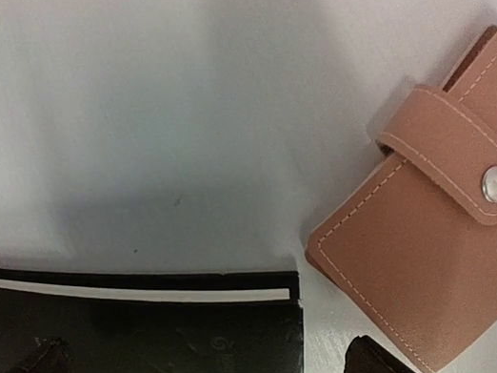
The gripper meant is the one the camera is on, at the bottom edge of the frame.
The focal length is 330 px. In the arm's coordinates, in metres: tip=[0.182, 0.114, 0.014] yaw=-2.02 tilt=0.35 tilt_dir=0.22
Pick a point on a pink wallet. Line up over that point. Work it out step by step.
Pink wallet: at (431, 250)
Spot straight below the gripper: (222, 357)
Gap right in the picture ≈ 0.060 m
Gap up in the picture ≈ 0.038 m
Picture right, in the arm's axes = (cos(yaw), sin(yaw)) = (cos(-2.02), sin(-2.02)) = (-0.434, -0.901)
Picture up, in the arm's axes = (-sin(yaw), cos(yaw)) = (0.901, -0.434)
Move = gap right × picture right + gap up × picture up = 0.060 × (-0.434, -0.901) + 0.038 × (0.901, -0.434) = (0.008, -0.071) m
New position = tip + move = (0.182, 0.114) + (0.008, -0.071) = (0.190, 0.043) m
Distance to move = √(0.008² + (-0.071)²) = 0.071 m
Lined up already (within 0.02 m)? 0.071 ≥ 0.02, so no
